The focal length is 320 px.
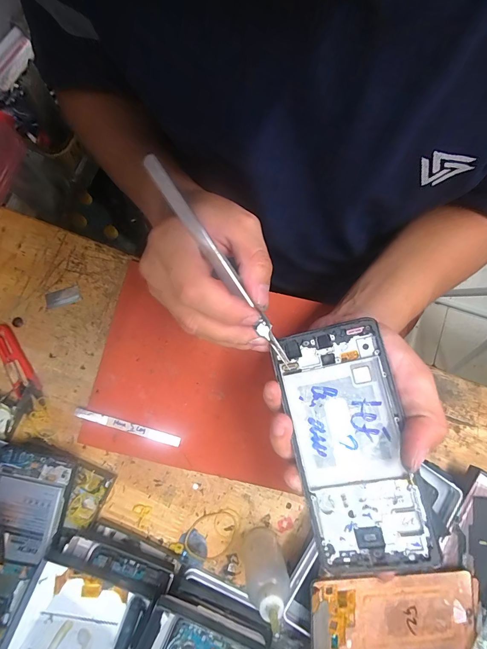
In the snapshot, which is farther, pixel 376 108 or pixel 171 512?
pixel 171 512

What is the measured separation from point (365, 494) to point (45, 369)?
32.9 cm

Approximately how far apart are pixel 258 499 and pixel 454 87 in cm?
36.5

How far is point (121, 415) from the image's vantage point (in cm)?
33.6

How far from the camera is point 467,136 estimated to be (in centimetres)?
20.6

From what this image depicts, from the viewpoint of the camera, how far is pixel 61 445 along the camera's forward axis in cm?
33.2

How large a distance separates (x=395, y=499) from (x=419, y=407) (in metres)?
0.06

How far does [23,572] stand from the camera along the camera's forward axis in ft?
0.96

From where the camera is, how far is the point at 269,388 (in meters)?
0.22

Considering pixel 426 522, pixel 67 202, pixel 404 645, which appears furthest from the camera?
pixel 67 202

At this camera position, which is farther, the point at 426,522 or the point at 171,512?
the point at 171,512

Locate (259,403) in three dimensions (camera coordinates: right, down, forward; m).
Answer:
(0.017, 0.084, 0.341)

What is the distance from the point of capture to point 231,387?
1.132 ft

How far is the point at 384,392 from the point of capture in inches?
8.27

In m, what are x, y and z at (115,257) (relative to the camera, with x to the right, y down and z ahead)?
(-0.147, -0.077, 0.368)

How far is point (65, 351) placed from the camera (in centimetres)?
35.0

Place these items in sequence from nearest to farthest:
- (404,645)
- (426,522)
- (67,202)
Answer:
(426,522) < (404,645) < (67,202)

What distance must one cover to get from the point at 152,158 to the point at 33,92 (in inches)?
18.57

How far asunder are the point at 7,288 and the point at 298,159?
33.6 cm

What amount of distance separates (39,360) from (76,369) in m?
0.04

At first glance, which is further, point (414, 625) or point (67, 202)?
point (67, 202)

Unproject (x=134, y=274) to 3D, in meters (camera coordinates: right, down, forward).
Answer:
(-0.123, -0.056, 0.361)

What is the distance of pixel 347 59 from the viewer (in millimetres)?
187
